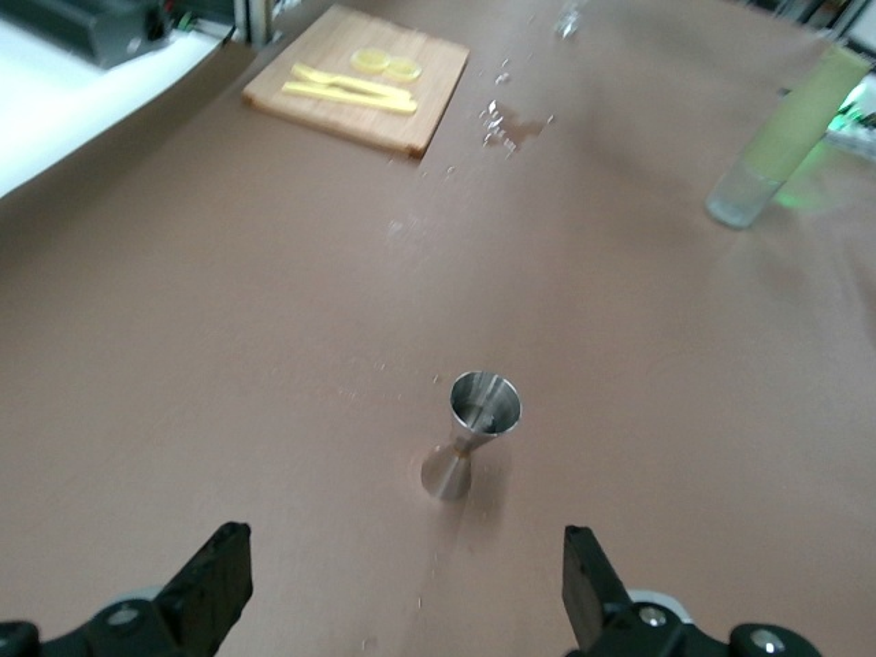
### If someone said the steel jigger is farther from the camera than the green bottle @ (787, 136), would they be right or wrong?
wrong

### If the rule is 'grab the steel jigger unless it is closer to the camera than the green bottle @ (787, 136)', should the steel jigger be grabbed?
no

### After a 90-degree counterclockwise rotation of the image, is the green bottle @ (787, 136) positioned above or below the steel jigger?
above

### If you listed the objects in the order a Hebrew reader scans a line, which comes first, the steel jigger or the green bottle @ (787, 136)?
the green bottle

